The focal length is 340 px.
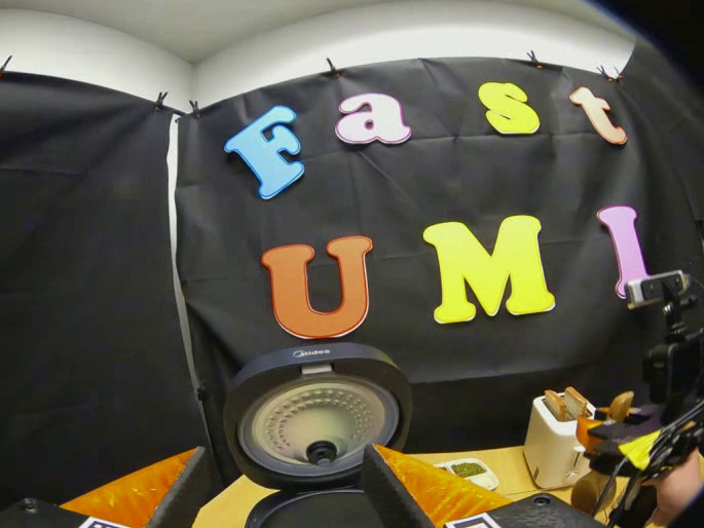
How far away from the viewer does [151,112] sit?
3.129 ft

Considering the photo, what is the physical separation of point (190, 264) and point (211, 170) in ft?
1.279

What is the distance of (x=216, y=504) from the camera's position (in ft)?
1.420

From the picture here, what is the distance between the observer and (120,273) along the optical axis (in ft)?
2.497

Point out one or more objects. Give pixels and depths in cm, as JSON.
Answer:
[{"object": "rice cooker", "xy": [324, 513], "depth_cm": 32.0}]

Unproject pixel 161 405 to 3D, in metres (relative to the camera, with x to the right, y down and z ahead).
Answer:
(-0.552, 0.468, 0.766)

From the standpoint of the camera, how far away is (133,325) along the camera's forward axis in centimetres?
76.0

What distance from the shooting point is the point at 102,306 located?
2.244 feet

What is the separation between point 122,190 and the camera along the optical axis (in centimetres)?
81.3

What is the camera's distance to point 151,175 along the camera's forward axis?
0.928m

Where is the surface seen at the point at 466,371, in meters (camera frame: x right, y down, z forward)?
(0.306, 0.300, 0.775)

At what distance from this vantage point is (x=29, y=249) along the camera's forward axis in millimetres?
509

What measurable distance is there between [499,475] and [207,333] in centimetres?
93.8

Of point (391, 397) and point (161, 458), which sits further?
point (161, 458)

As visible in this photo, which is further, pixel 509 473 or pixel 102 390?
pixel 102 390

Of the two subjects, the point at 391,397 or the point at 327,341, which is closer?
the point at 391,397

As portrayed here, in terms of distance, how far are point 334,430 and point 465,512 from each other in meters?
0.321

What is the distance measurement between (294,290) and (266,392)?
63.8 cm
